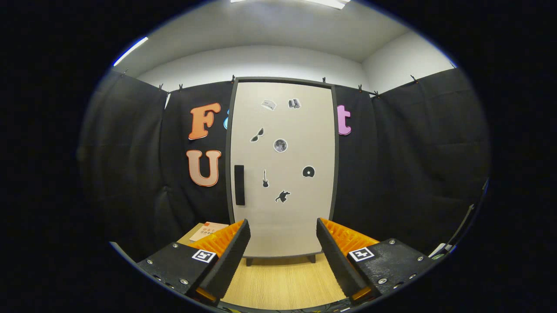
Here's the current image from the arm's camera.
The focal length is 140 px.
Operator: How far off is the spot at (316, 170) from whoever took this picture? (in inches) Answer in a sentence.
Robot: The distance between the camera and the spot at (316, 170) comes out to 18.2 inches.
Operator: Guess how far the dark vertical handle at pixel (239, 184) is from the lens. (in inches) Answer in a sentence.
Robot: The depth of the dark vertical handle at pixel (239, 184) is 16.6 inches.
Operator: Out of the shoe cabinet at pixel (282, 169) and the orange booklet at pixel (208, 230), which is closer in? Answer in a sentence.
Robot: Of the shoe cabinet at pixel (282, 169) and the orange booklet at pixel (208, 230), the shallower in depth is the shoe cabinet.
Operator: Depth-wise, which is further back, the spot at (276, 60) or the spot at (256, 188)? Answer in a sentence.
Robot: Ranking the spot at (276, 60) and the spot at (256, 188) by depth, the farther comes out as the spot at (276, 60).
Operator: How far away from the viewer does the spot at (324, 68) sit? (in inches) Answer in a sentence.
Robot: The spot at (324, 68) appears at a camera distance of 46.0 inches.
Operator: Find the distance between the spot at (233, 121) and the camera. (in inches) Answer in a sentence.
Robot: The camera is separated from the spot at (233, 121) by 16.7 inches.
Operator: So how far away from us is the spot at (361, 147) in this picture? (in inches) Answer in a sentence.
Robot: The estimated depth of the spot at (361, 147) from the camera is 44.6 inches.
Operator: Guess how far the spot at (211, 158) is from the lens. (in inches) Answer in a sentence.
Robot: In this image, the depth of the spot at (211, 158) is roughly 37.7 inches.
